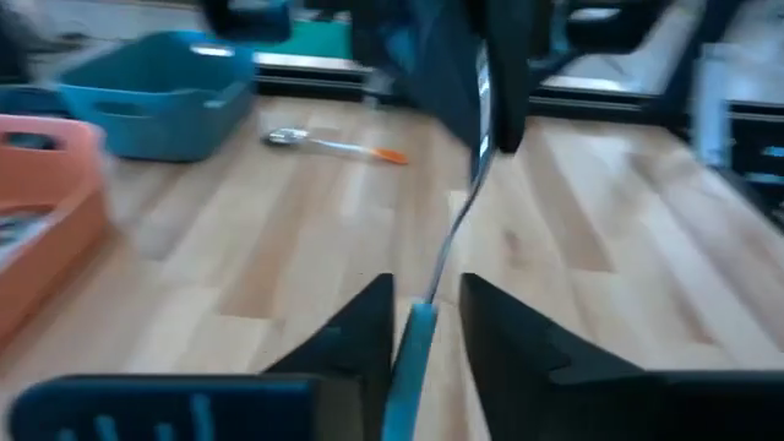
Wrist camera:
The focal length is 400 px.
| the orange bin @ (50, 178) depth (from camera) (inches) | 12.7 |
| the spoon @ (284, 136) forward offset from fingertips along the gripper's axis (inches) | 14.6 |
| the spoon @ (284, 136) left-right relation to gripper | left |
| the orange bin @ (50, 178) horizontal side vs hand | left |
